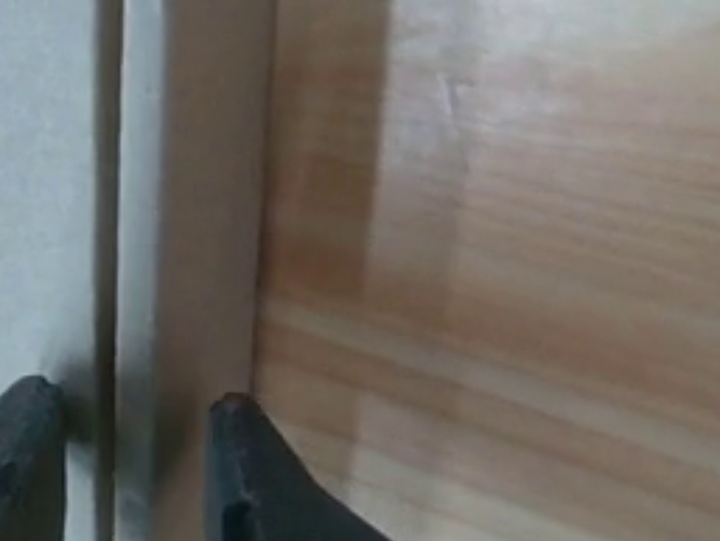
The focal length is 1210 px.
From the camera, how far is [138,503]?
0.485 feet

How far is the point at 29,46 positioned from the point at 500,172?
0.06m

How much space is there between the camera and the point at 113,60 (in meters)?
0.13

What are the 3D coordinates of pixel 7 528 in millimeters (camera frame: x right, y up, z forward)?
(-32, -23, 104)

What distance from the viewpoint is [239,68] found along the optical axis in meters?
0.14

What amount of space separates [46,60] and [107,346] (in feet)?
0.11

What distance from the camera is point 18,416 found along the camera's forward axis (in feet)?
0.41

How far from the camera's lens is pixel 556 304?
145 millimetres

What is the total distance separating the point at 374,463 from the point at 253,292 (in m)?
0.03

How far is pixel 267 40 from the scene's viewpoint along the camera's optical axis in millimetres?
149

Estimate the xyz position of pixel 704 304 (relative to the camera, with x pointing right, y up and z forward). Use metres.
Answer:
(0.036, -0.004, 0.137)

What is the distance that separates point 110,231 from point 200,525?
0.04 meters

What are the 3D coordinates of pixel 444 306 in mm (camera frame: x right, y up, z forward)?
(10, -5, 152)

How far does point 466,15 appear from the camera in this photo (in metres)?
0.14

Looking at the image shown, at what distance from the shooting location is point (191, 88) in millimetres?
136

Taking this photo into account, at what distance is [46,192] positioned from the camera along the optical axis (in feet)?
0.45
